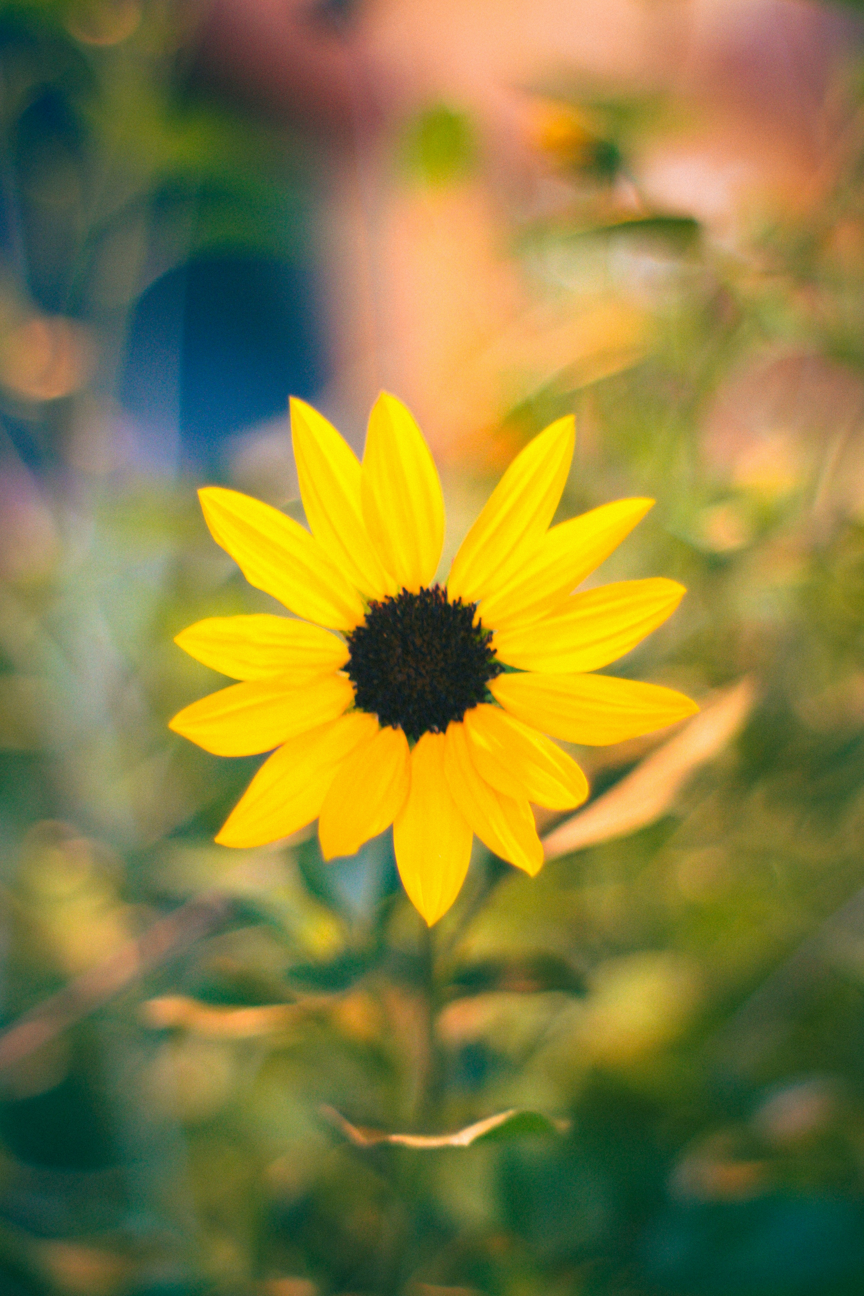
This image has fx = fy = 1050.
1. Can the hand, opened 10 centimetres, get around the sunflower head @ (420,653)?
yep
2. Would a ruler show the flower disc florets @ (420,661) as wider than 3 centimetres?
nope
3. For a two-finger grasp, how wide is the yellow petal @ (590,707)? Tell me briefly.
Just about 0.9 centimetres.
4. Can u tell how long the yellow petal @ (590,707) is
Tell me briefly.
Looks like 2.6 centimetres.
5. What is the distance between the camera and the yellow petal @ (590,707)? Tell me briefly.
Looks like 13.6 centimetres.
